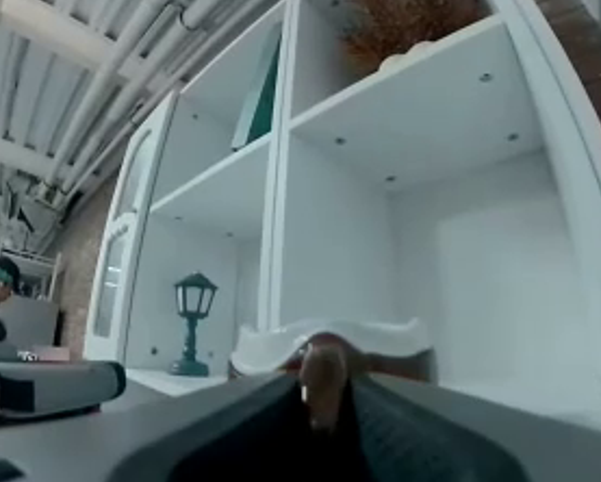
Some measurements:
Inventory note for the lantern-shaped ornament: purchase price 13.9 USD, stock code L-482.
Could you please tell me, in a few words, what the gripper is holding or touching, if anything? A brown, rounded object
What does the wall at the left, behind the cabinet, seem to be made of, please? The wall seems to be made of brick.
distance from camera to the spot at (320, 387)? 111 millimeters
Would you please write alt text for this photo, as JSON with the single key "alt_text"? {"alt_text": "Wrist-camera view of a gripper in front of a white shelving unit with a dark green lantern-shaped ornament, beneath a ceiling with exposed pipes."}
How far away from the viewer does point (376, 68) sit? 410 millimeters
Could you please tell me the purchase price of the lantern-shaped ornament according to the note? The purchase price of the lantern-shaped ornament is 13.9 USD.
